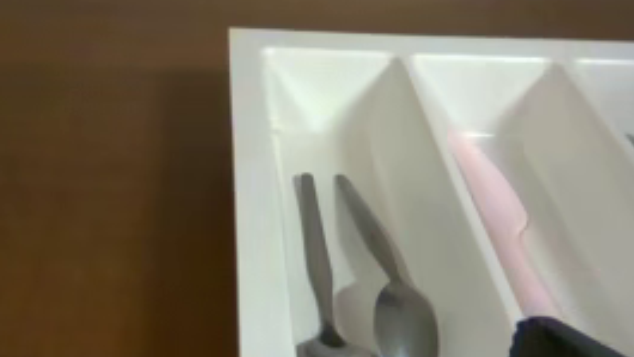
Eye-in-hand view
Question: Is the surface at (x=446, y=13) less than 120cm away from where the picture was taken? Write 1 for yes and 0 for no.
Answer: 1

Question: Depth estimate for the surface at (x=374, y=164), please. I need it in centimeters. Roughly is fine. Leave out the unit.
Answer: 42

Question: What's the range from the camera to the surface at (x=61, y=317) in centimeters? Roughly is fine. Leave out the unit.
Answer: 32

Question: I need to know: is the surface at (x=132, y=8) over 30cm from the camera? Write 1 for yes and 0 for no.
Answer: 1

